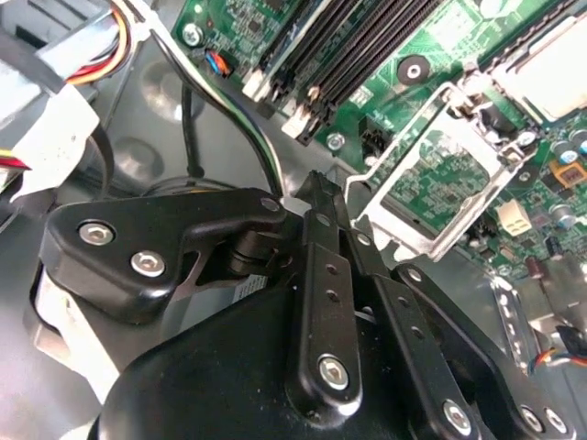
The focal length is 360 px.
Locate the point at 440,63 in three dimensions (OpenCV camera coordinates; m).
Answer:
(0.055, -0.057, 0.135)

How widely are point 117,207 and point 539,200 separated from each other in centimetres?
18.3

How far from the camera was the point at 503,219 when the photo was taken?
0.174m

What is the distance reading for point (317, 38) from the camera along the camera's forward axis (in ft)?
0.420

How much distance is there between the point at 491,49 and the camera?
129 millimetres

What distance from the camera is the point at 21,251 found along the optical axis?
0.541ft

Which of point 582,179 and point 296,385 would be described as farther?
point 582,179

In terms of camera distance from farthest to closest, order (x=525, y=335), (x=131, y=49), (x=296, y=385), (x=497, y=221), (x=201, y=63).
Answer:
1. (x=525, y=335)
2. (x=497, y=221)
3. (x=201, y=63)
4. (x=131, y=49)
5. (x=296, y=385)

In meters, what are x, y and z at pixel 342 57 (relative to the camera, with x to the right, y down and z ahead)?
(0.018, -0.059, 0.133)

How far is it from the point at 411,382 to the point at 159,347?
0.160 ft

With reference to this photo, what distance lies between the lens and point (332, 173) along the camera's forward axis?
185 mm

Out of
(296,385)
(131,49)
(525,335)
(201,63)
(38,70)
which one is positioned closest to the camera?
(296,385)

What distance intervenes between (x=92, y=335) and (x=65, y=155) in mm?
48

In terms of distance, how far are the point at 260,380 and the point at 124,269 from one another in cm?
3.4

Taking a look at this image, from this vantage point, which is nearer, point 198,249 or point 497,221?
point 198,249

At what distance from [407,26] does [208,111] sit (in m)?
0.096

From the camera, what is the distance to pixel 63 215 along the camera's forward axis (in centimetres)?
7.4

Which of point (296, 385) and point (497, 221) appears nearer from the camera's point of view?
point (296, 385)

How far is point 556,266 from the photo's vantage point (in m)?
0.197

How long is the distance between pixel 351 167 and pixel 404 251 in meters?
0.047

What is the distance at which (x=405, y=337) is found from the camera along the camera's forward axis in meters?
0.081

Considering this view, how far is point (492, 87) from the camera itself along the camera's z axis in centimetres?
13.7

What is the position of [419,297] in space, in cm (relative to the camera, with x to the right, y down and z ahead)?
(3.9, 2.5, 11.2)
